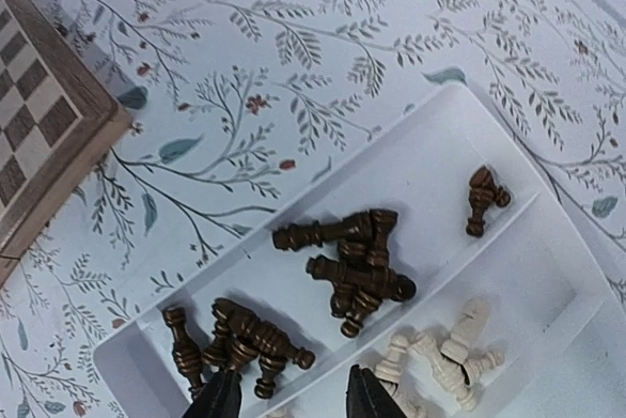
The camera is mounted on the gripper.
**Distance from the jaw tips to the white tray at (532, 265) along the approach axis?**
Approx. 0.090m.

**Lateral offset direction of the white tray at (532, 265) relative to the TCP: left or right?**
The answer is right.

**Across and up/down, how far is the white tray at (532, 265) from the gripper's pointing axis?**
The gripper should go 0.152m to the right and 0.030m down.

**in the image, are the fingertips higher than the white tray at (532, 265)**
No.

